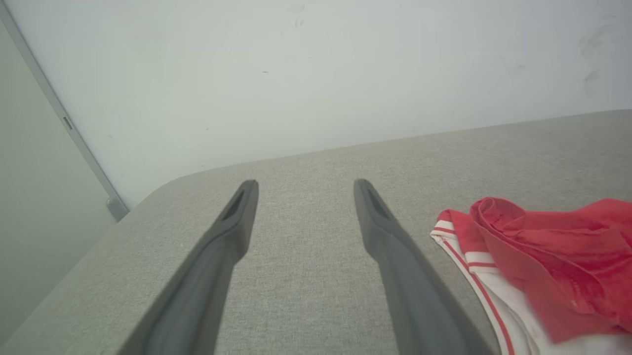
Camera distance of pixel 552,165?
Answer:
~312 mm
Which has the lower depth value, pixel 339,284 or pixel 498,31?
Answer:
Pixel 339,284
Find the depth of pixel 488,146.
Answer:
~390 mm
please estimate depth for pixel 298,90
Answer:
~640 mm
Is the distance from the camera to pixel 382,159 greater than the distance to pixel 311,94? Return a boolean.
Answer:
False
